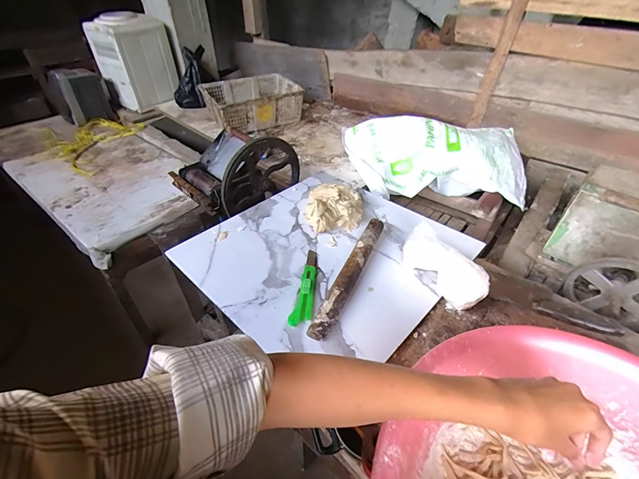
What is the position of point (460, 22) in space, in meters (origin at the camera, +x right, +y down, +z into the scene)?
(0.633, -0.977, 1.450)

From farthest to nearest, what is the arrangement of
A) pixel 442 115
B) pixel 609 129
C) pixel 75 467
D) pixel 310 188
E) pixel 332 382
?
1. pixel 442 115
2. pixel 609 129
3. pixel 310 188
4. pixel 332 382
5. pixel 75 467

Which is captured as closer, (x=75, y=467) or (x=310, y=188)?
(x=75, y=467)

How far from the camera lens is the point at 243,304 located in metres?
0.591

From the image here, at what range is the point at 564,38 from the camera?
1253 millimetres

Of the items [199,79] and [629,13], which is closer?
[629,13]

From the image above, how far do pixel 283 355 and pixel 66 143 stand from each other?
1866 mm

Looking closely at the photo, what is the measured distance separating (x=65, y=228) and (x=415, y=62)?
1715mm

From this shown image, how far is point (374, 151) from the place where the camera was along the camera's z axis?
4.335 feet

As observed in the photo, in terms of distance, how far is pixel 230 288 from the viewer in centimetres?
61.7

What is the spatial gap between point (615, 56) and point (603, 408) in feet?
4.507

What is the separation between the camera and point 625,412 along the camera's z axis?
1.282 ft

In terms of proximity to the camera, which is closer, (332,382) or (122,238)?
(332,382)

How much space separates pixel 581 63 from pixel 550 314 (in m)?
1.221

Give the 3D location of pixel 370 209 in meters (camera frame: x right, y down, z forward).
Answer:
(0.127, -0.074, 0.804)

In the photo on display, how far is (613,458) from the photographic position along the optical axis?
0.398 m

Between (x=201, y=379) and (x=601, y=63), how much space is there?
1679mm

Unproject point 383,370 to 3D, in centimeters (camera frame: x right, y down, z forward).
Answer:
(5.6, 11.5, 28.4)

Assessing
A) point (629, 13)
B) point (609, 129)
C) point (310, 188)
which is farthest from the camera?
point (609, 129)

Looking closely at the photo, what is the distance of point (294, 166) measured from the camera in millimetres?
948

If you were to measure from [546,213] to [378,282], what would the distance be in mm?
908

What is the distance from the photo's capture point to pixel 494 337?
16.33 inches

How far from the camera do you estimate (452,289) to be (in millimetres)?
578
